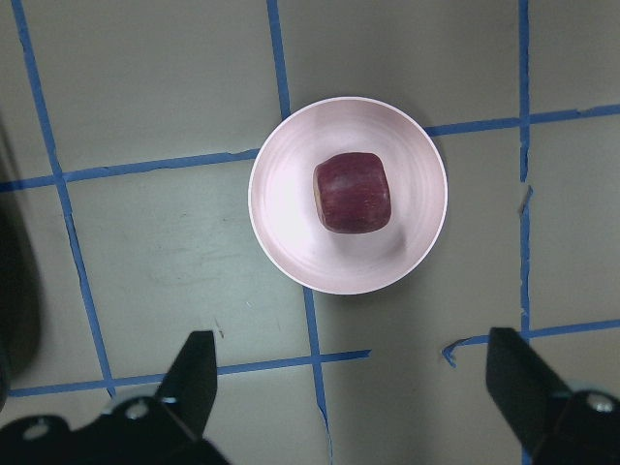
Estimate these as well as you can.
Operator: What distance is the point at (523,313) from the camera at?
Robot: 19.7 inches
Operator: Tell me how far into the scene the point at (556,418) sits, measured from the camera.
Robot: 4.1 inches
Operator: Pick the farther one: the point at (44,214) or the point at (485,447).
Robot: the point at (485,447)
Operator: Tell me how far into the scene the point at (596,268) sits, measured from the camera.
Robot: 19.4 inches
